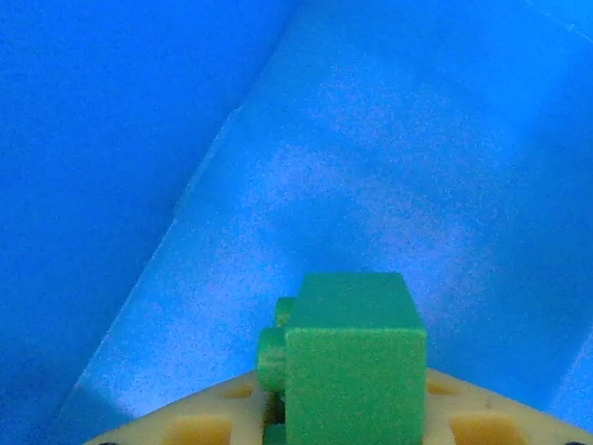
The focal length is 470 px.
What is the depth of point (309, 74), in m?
0.141
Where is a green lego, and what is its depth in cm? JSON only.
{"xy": [344, 350], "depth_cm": 6.2}
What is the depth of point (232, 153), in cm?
13.9
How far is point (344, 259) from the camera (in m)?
0.140
